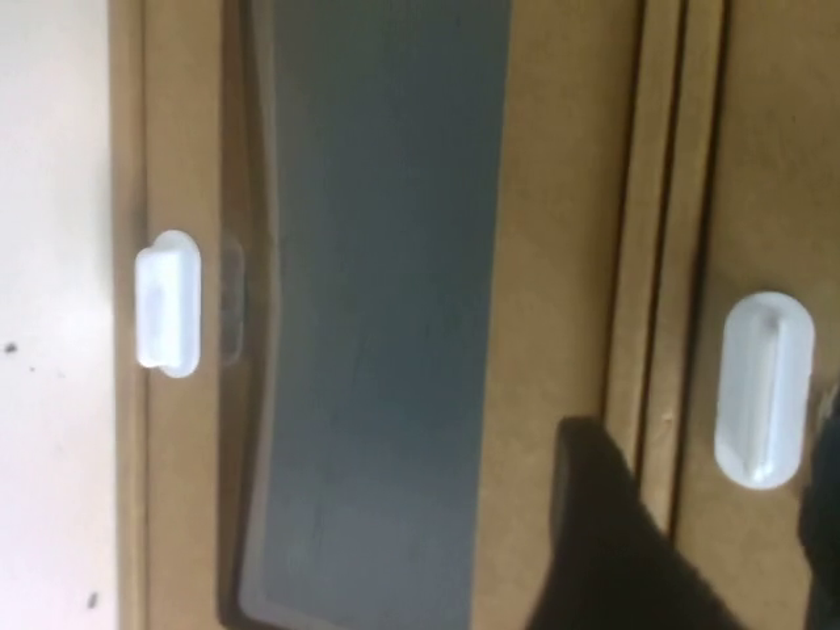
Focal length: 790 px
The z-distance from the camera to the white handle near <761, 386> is 6.0 in.
